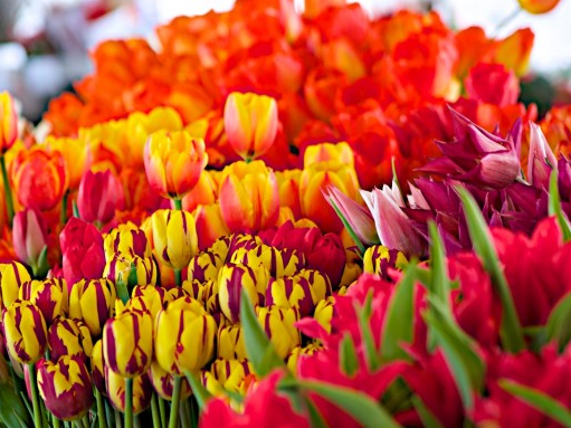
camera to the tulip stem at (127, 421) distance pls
I'd say 1227 mm.

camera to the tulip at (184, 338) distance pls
I'd say 1178 mm.

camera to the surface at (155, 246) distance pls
I'd say 1267 mm.

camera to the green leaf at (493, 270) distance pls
I'd say 1015 mm.

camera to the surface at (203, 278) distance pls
I'd say 1248 mm.

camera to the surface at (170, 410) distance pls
I'd say 1257 mm.

